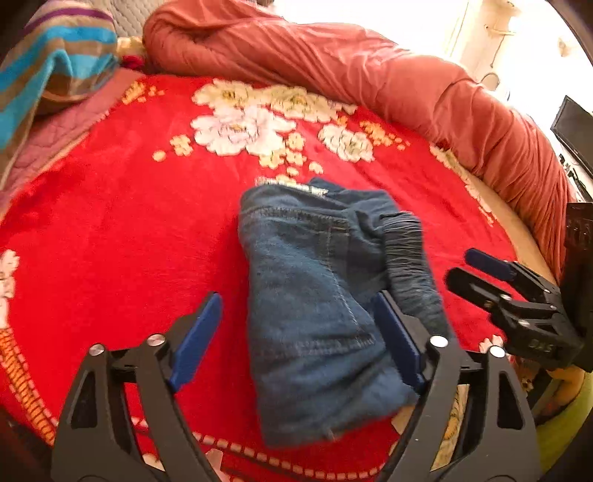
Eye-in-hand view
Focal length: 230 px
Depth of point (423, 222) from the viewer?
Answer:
29 cm
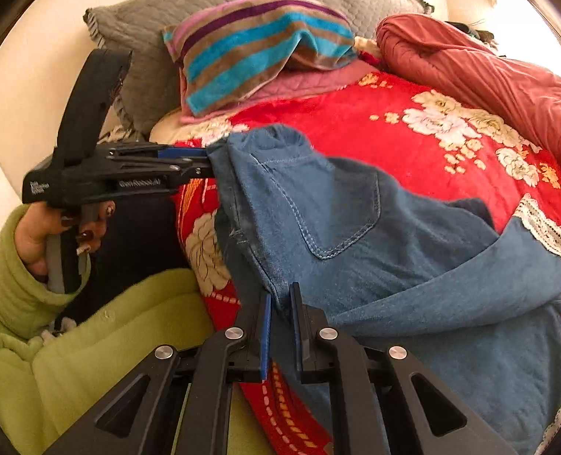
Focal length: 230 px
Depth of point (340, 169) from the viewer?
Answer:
20 cm
